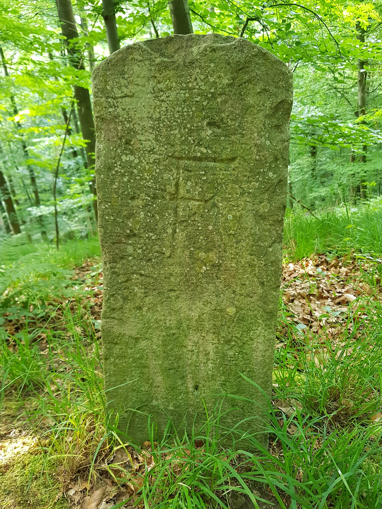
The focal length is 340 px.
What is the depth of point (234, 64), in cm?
72.3
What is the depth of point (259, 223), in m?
0.76
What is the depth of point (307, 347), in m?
0.93
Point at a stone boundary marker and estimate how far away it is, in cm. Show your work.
Position in the image: (191, 226)
Edges: (182, 430), (197, 36)
Size in the image = √((197 - 182)² + (430 - 36)²) = 394 px
True size ≈ 90.0 cm
Distance = focal length × true size / size in the image = 340 × 90.0 / 394 = 77.7 cm
